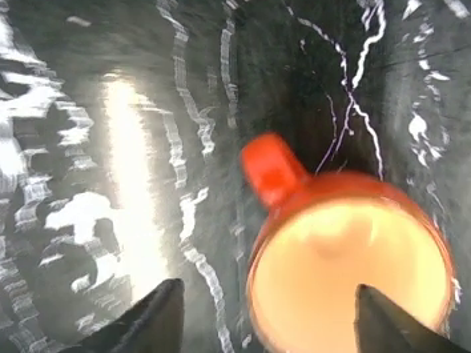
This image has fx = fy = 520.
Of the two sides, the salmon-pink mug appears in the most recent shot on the right.
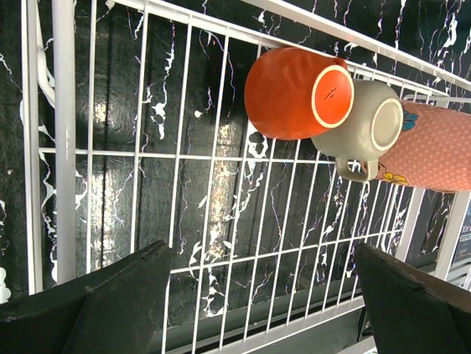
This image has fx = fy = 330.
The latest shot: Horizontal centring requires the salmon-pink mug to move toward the left.
